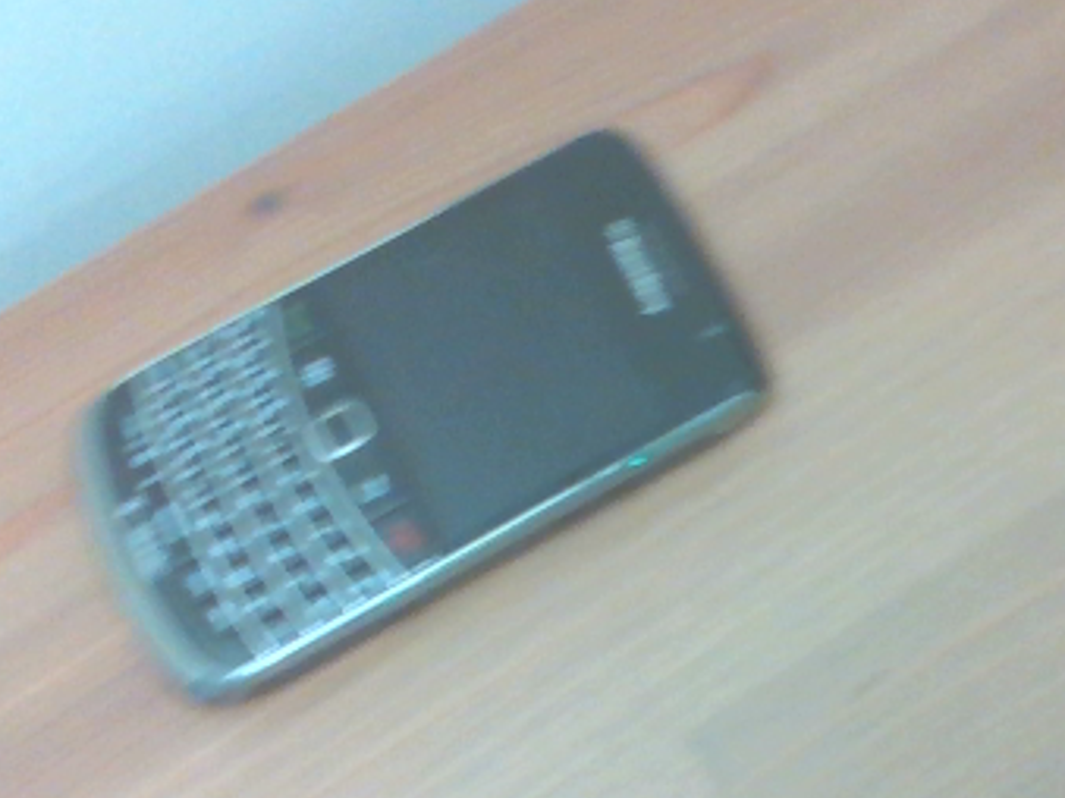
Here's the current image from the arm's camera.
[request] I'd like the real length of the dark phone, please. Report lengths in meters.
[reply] Approx. 0.104 m.
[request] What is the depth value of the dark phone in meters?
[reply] Approx. 0.297 m.
